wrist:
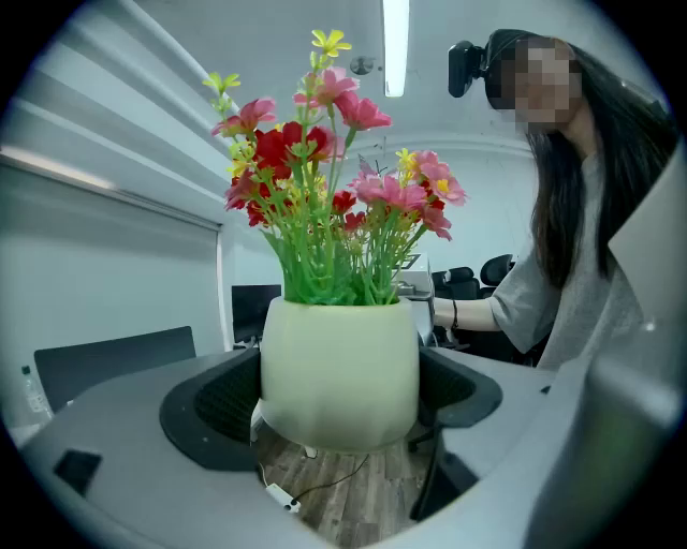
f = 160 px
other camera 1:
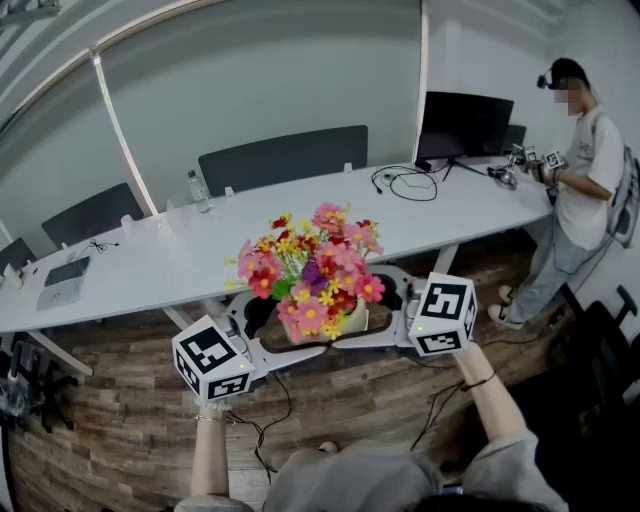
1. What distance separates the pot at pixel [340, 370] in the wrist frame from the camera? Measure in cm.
5 cm
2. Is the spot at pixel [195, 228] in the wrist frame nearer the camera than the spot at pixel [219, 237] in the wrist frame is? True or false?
true
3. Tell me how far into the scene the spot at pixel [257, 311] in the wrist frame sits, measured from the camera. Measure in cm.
107 cm
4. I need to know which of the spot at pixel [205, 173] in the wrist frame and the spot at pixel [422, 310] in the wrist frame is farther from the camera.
the spot at pixel [205, 173] in the wrist frame
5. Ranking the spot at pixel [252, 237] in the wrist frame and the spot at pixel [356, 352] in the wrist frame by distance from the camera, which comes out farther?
the spot at pixel [252, 237] in the wrist frame
